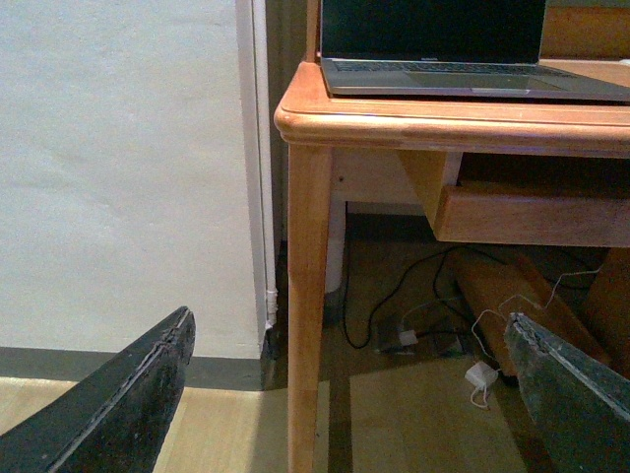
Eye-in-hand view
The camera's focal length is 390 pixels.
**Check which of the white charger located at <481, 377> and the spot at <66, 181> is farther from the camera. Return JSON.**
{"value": "white charger located at <481, 377>"}

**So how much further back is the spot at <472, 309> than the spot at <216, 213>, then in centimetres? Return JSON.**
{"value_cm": 40.1}

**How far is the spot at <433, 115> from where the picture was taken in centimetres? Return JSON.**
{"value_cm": 31.9}

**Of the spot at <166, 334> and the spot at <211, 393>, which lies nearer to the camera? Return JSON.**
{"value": "spot at <166, 334>"}

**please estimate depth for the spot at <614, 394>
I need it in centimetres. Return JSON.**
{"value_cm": 7.1}

